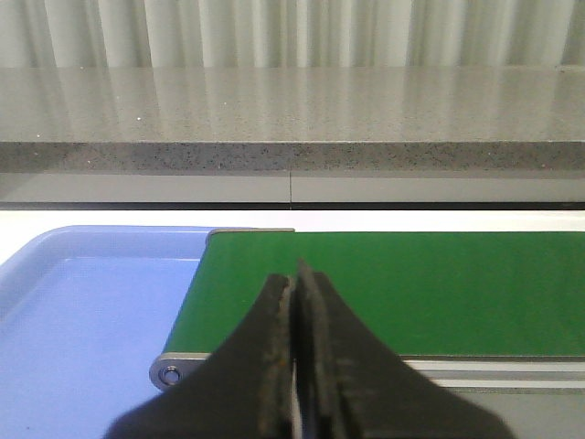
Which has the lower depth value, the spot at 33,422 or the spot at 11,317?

The spot at 33,422.

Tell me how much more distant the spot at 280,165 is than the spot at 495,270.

22.9 cm.

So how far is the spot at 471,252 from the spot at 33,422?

34.2 cm.

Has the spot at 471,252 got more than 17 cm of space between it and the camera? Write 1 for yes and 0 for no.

1

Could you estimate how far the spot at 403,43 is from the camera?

101.0 cm.

